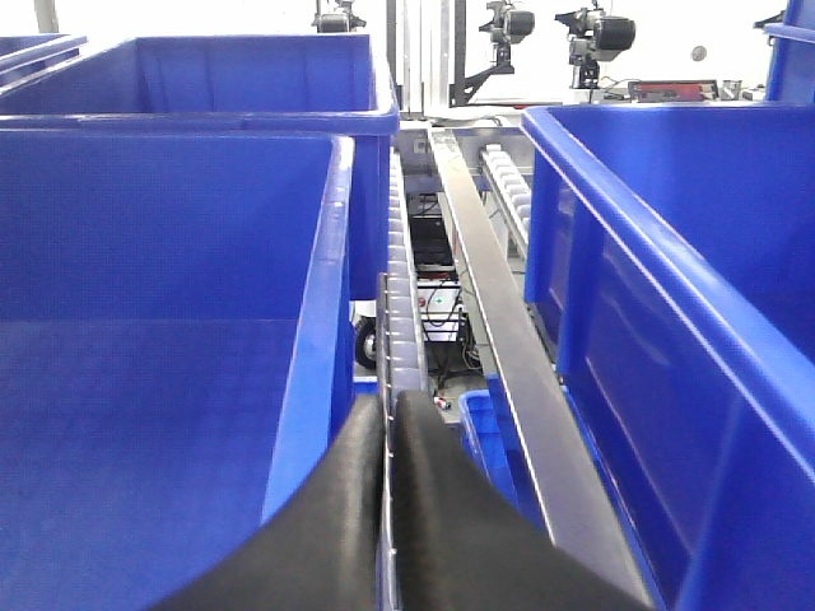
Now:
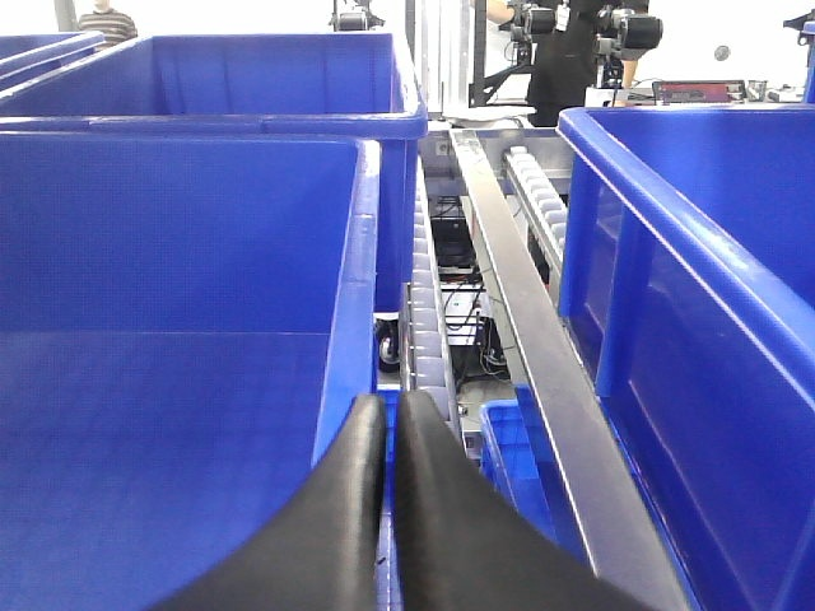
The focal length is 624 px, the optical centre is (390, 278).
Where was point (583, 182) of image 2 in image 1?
[544, 177]
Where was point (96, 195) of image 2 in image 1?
[84, 189]
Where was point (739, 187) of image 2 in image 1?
[692, 181]
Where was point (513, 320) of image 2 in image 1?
[482, 306]
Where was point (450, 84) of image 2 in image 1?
[431, 84]
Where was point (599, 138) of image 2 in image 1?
[556, 134]
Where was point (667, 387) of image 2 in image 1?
[617, 362]
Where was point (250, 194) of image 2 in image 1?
[231, 187]
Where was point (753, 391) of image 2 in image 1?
[683, 358]
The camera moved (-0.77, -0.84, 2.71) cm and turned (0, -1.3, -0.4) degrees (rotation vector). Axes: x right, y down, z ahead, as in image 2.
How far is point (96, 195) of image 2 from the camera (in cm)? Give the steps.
Same point in image 1: (84, 189)
Lens distortion: small
Without the rotation = (84, 189) rotated by (0, 1.3, 0.4) degrees = (102, 188)
Parallax in y = 188 - 195 = -7 px, too small to triangulate
Estimated depth: about 43.8 cm
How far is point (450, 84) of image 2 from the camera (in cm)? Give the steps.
Same point in image 1: (431, 84)
Lens distortion: small
Without the rotation = (431, 84) rotated by (0, 1.3, 0.4) degrees = (447, 84)
Parallax in x = 447 - 450 = -3 px, too small to triangulate
Estimated depth: about 218.2 cm
